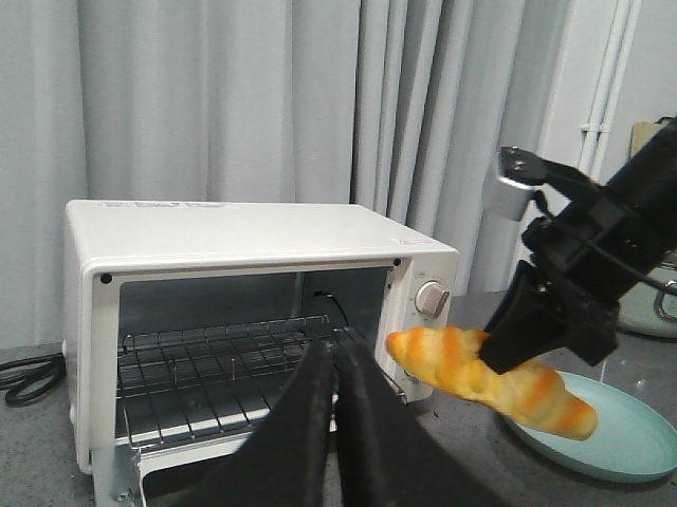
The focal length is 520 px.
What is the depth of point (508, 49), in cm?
89.5
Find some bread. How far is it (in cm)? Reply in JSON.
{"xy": [530, 395], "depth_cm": 35.7}
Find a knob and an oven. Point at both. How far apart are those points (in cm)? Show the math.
Knob: pixel (431, 298), depth ≈ 53.0 cm
Oven: pixel (198, 301), depth ≈ 66.5 cm
Difference across the image ≈ 27.4 cm
Depth difference = 66.5 - 53.0 = 13.5 cm
Total distance = √(difference across the image² + depth difference²) = √(27.4² + 13.5²) = 30.5 cm
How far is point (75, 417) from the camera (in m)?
0.42
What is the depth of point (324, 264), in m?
0.47
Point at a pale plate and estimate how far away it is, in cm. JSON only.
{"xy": [630, 448], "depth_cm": 58.2}
